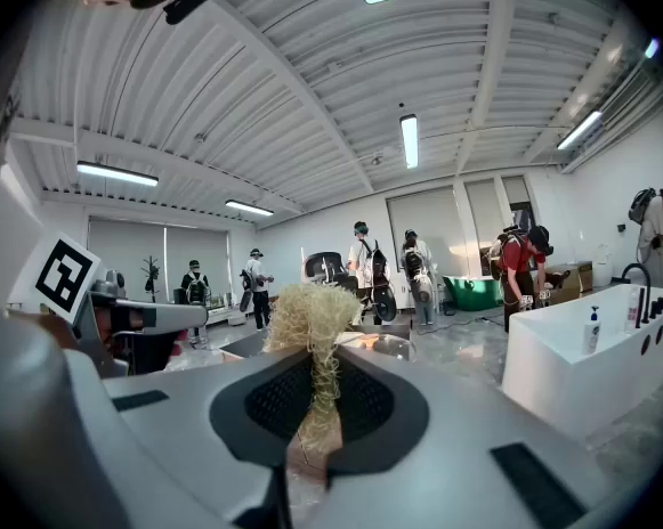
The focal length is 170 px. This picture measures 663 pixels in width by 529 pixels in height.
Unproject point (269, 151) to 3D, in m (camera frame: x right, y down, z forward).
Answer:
(-0.918, -1.699, 2.209)

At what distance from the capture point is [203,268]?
3935 millimetres

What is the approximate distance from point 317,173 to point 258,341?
10.081 feet

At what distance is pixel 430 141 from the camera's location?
2284 mm

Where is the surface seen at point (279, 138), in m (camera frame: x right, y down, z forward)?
(-0.716, -1.734, 1.989)

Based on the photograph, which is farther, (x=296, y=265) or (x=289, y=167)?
(x=296, y=265)

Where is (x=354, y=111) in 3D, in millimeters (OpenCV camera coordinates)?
(287, -1873, 1673)

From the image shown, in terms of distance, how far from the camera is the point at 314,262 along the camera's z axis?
1152 mm

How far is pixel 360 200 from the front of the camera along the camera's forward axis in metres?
4.071

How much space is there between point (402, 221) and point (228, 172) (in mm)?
3675

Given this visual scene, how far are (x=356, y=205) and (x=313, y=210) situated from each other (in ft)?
3.850

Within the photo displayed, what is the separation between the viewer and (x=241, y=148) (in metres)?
2.011

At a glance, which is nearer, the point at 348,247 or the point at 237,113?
the point at 237,113

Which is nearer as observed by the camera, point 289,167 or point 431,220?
point 289,167

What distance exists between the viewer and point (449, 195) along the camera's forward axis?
3271 millimetres

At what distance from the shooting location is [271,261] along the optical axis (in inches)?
201.59

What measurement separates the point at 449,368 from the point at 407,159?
275.1 centimetres

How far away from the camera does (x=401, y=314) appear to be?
10.475ft

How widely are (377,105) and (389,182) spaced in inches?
84.82

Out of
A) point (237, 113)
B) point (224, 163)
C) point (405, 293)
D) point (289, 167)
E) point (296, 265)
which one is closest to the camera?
point (237, 113)

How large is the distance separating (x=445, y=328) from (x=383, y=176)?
318.2cm

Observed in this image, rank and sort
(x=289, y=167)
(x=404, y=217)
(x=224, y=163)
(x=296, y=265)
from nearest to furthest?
(x=224, y=163) → (x=289, y=167) → (x=404, y=217) → (x=296, y=265)

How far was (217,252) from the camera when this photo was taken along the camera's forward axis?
4.311 m
